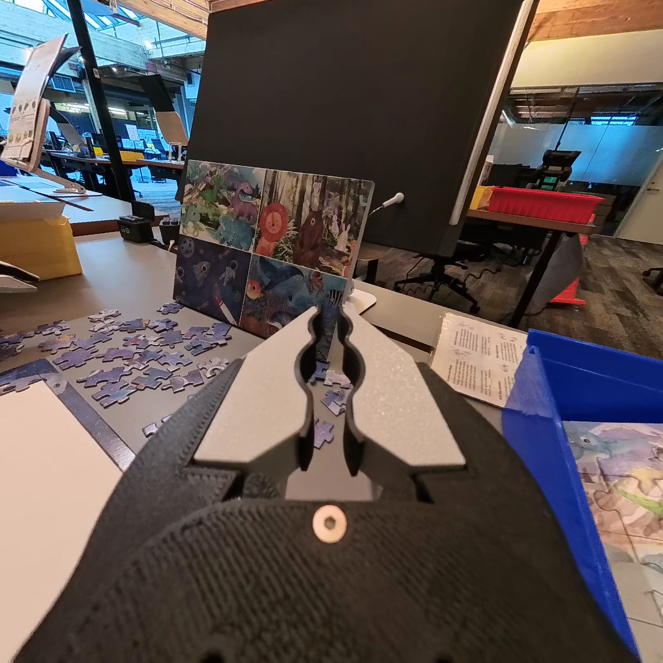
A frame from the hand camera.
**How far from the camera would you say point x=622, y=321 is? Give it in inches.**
89.1 in

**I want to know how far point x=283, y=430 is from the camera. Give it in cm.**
7.1 cm

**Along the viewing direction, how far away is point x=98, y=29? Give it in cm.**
492.0 cm

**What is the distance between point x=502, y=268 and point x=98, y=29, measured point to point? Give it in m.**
7.836 m

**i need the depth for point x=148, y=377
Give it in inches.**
12.4 in

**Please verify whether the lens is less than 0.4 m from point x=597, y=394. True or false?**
true

